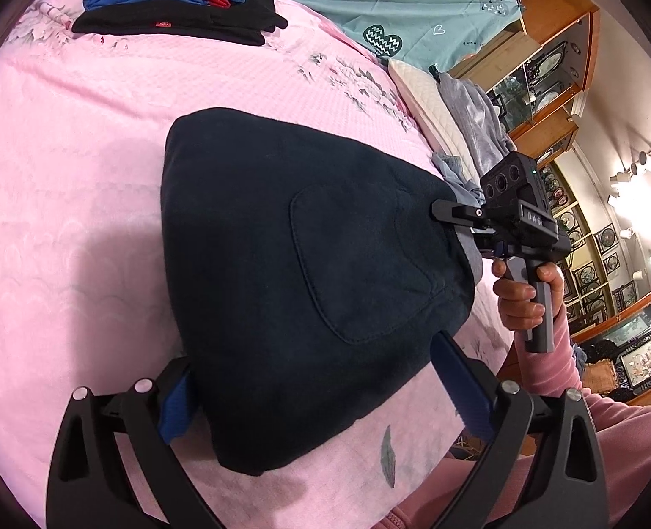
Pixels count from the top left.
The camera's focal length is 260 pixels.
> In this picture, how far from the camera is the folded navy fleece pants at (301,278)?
110 millimeters.
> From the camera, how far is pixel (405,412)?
147 millimeters.
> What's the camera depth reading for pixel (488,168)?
546 millimeters.
